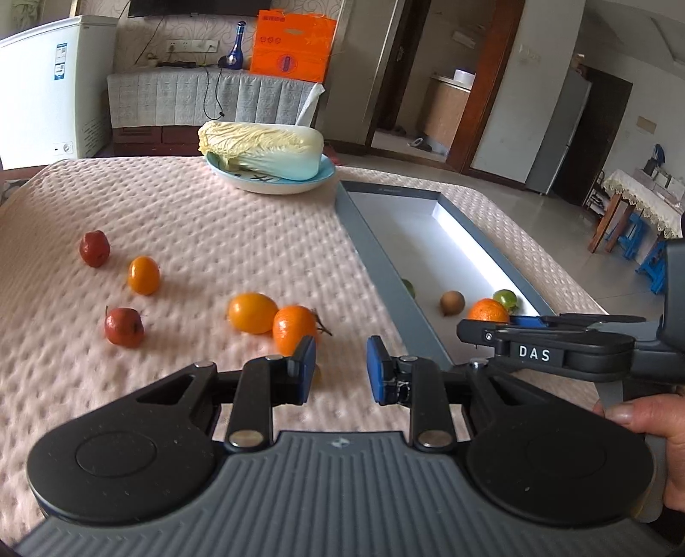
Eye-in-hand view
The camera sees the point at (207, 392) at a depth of 8 centimetres.
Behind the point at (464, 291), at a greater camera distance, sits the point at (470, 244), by 6 centimetres.
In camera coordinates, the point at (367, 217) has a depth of 44 centimetres.
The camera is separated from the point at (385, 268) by 32 centimetres.
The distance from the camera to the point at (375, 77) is 187 centimetres.
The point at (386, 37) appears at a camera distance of 169 centimetres.
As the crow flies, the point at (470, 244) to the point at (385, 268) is 18 centimetres.
